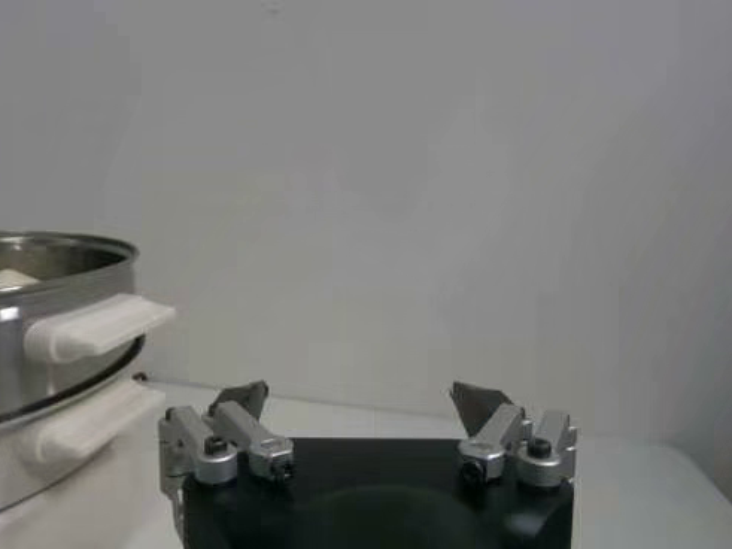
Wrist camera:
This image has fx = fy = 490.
- How far into the scene is point 355,330, counting from the camera?
A. 58.9 centimetres
B. 525.7 centimetres
C. 253.5 centimetres
D. 122.2 centimetres
- A
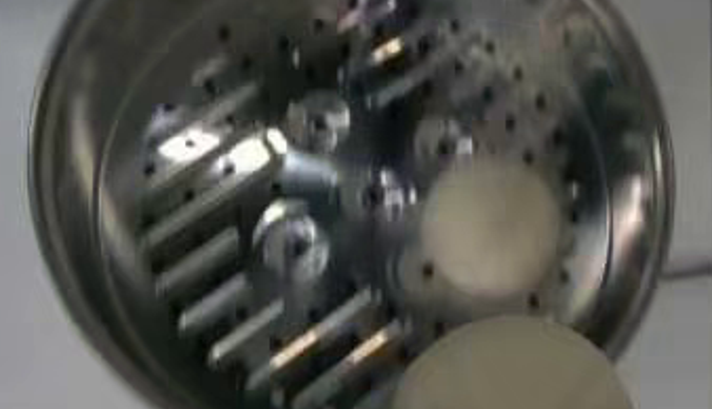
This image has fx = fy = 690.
- How far into the scene is the steel pot at 154,138, counting from the camera?
A. 190.4 centimetres
B. 40.2 centimetres
C. 87.5 centimetres
- B
